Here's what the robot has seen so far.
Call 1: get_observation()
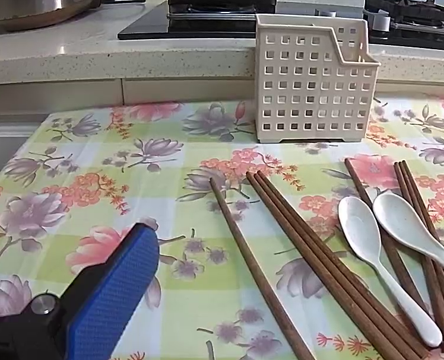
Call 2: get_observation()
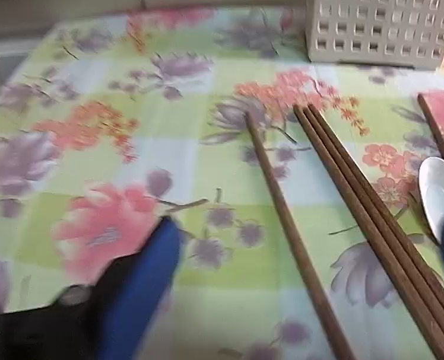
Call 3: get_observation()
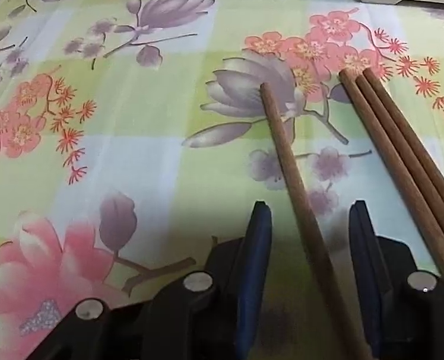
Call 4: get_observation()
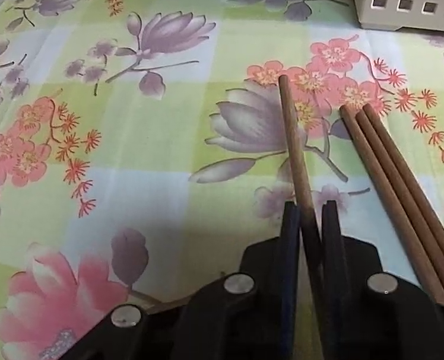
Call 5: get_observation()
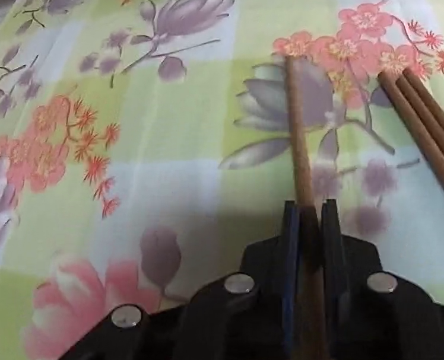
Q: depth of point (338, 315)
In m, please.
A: 0.074 meters
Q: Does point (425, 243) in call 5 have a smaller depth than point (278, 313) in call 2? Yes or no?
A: yes
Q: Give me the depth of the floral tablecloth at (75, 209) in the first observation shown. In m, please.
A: 0.350 meters
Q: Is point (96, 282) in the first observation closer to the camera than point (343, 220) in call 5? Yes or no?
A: yes
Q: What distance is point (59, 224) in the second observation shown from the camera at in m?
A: 0.229 meters
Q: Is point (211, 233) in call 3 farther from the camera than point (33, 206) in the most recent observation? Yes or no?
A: no
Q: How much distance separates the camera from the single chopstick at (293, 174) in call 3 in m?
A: 0.144 meters
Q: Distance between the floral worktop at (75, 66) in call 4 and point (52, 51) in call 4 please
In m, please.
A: 0.033 meters
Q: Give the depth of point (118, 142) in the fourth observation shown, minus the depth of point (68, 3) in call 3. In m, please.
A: -0.063 meters
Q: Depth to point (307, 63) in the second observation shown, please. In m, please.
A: 0.333 meters
